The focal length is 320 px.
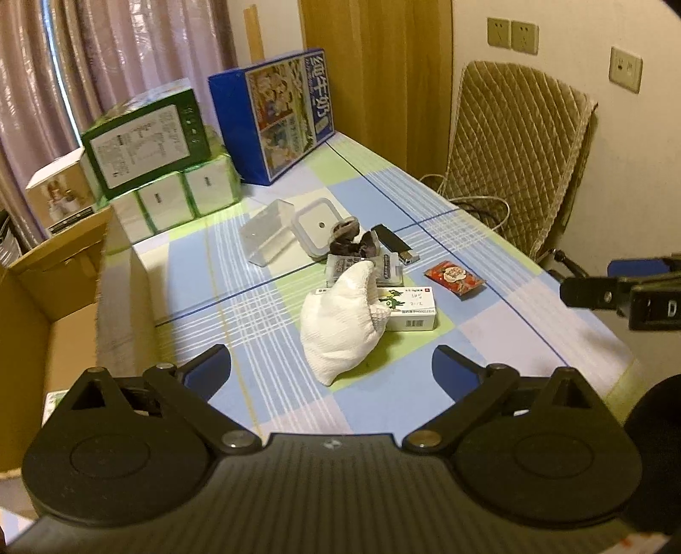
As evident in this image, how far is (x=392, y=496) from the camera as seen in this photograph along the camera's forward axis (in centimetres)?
4.4

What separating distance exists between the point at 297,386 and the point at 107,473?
0.261 m

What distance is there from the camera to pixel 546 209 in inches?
26.64

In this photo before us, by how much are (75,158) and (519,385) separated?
638 mm

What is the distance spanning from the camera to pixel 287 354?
32.0 cm

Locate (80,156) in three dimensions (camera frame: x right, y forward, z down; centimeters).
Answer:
(-43.8, 39.7, -19.8)

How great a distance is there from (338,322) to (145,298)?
26.5 centimetres

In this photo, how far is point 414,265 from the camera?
1.303 feet

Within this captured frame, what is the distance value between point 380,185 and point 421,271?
220 mm

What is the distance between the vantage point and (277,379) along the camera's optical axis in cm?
29.8

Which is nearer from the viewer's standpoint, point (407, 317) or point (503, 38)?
point (407, 317)

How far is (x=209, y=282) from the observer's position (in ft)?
1.344

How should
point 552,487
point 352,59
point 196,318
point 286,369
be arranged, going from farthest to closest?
point 352,59 → point 196,318 → point 286,369 → point 552,487

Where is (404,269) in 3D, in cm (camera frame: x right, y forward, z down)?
(9.0, 39.4, -0.1)

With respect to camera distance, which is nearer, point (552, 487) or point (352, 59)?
point (552, 487)

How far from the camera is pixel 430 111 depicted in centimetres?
91.0

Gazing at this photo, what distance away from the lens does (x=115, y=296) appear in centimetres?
25.1
